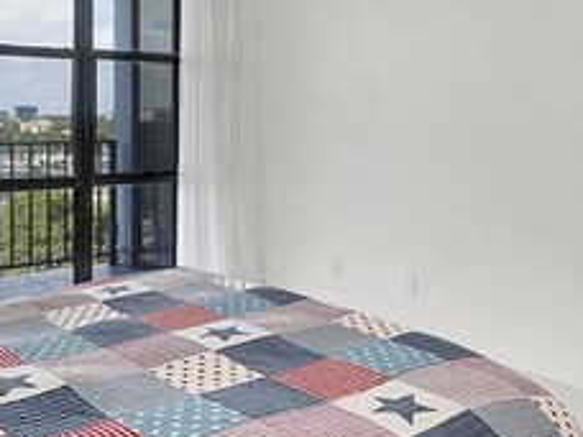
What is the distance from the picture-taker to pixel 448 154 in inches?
168

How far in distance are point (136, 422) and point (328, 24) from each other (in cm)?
354

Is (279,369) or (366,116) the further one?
(366,116)

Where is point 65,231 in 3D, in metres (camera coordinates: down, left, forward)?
(0.07, 1.37, 4.72)

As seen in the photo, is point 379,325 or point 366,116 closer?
point 379,325

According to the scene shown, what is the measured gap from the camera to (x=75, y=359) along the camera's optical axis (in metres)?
2.13

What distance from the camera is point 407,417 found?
1.83 meters

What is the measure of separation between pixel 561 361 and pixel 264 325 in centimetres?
200

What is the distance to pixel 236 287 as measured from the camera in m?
2.88

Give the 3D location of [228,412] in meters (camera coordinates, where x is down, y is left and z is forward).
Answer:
(0.42, 0.15, 1.82)

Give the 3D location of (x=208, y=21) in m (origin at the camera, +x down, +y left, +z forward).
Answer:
(-1.28, 0.55, 4.99)

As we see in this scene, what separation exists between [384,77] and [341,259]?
1.15m

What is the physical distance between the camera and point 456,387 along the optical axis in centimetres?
201

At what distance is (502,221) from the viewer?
161 inches

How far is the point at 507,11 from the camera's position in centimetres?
394

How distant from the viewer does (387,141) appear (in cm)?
458

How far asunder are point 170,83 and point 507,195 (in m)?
2.25

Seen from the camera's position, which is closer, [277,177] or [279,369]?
[279,369]

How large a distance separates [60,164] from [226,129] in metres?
1.15

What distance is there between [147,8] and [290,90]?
1.08 metres

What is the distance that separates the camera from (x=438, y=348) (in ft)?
7.51
